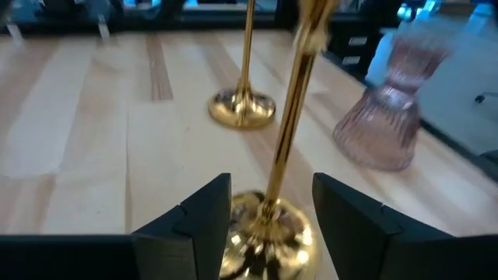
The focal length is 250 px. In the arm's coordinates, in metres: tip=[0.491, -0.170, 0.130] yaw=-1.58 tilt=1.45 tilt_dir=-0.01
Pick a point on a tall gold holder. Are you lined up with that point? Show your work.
Tall gold holder: pixel (272, 251)
Where the gripper would land if it went straight down: (273, 186)
Offset right in the picture ≈ 0.002 m
Offset up in the picture ≈ 0.003 m
Picture right, in the arm's axes = (cos(yaw), sin(yaw)) = (cos(-1.58), sin(-1.58)) = (-0.009, -1.000)
Picture up, in the arm's axes = (-sin(yaw), cos(yaw)) = (1.000, -0.009)
Move = offset right × picture right + offset up × picture up = 0.002 × (-0.009, -1.000) + 0.003 × (1.000, -0.009) = (0.003, -0.002) m
New position = tip + move = (0.491, -0.170) + (0.003, -0.002) = (0.494, -0.172) m
Length of the move = √(0.003² + (-0.002)²) = 0.004 m
Lined up (within 0.02 m)? 0.004 < 0.02, so yes
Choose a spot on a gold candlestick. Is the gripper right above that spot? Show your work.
Gold candlestick: pixel (241, 108)
Where the gripper would land if it went straight down: (273, 186)
Offset right in the picture ≈ -0.019 m
Offset up in the picture ≈ 0.141 m
Picture right, in the arm's axes = (cos(yaw), sin(yaw)) = (cos(-1.58), sin(-1.58)) = (-0.009, -1.000)
Picture up, in the arm's axes = (-sin(yaw), cos(yaw)) = (1.000, -0.009)
Move = offset right × picture right + offset up × picture up = -0.019 × (-0.009, -1.000) + 0.141 × (1.000, -0.009) = (0.141, 0.018) m
New position = tip + move = (0.491, -0.170) + (0.141, 0.018) = (0.632, -0.152) m
Length of the move = √(0.141² + 0.018²) = 0.142 m
Lined up (within 0.02 m)? 0.142 ≥ 0.02, so no
